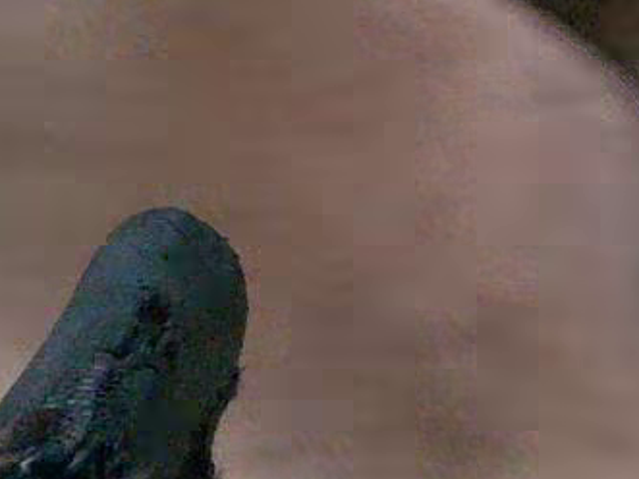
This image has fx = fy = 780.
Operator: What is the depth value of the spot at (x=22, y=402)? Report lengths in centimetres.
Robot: 6.6 centimeters.
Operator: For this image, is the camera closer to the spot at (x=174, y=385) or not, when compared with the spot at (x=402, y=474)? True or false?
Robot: True.
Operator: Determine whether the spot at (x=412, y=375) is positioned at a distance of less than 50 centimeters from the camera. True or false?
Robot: True.
